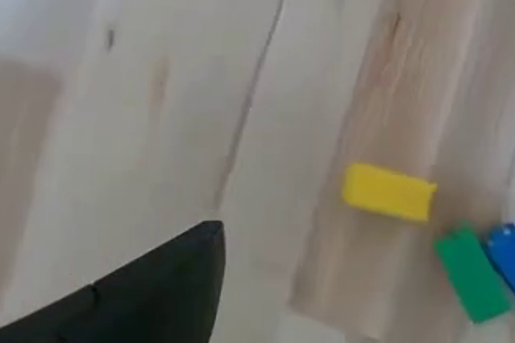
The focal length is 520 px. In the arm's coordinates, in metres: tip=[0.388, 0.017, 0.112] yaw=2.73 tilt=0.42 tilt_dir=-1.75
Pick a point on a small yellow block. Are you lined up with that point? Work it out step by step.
Small yellow block: at (387, 192)
Going straight down, the gripper lands at: (378, 213)
Error right in the picture: about 0.003 m
Error up in the picture: about 0.008 m
Picture right, in the arm's axes = (cos(yaw), sin(yaw)) = (cos(2.73), sin(2.73)) = (-0.916, 0.400)
Picture up, in the arm's axes = (-sin(yaw), cos(yaw)) = (-0.400, -0.916)
Move = error right * picture right + error up * picture up = 0.003 * (-0.916, 0.400) + 0.008 * (-0.400, -0.916) = (-0.006, -0.006) m
New position = tip + move = (0.388, 0.017) + (-0.006, -0.006) = (0.382, 0.011) m
Distance to move = sqrt((-0.006)^2 + (-0.006)^2) = 0.008 m
Lined up (within 0.02 m)? 0.008 < 0.02, so yes
